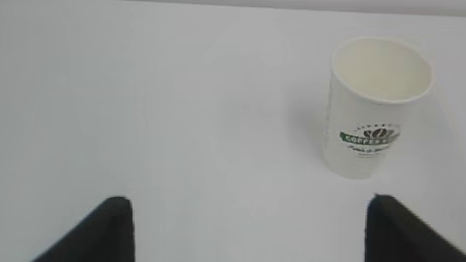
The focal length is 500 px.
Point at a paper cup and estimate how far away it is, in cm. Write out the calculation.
Pixel: (379, 76)
Endpoints: (325, 158), (400, 43)
Apparent size = √((400 − 325)² + (158 − 43)²) = 137 px
Physical size ≈ 12.9 cm
Distance = focal length × physical size ÷ apparent size = 500 × 12.9 ÷ 137 = 47.1 cm
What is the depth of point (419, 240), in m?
0.093
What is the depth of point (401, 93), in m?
0.462
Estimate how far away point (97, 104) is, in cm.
53.3
